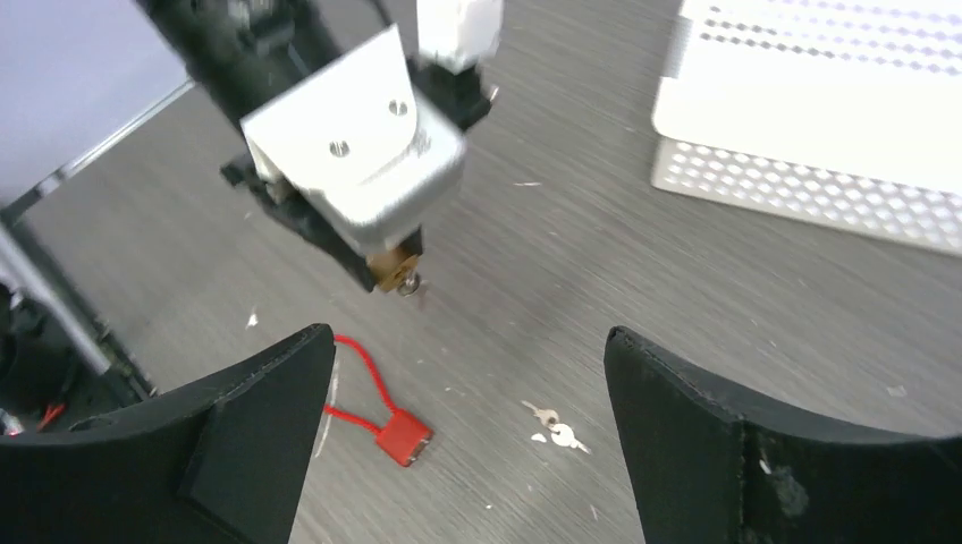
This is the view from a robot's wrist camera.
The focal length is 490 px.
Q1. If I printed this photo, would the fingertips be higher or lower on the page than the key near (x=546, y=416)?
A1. higher

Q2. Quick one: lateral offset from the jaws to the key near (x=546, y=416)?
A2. 5.9 cm right

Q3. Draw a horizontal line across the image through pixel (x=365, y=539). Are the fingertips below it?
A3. no

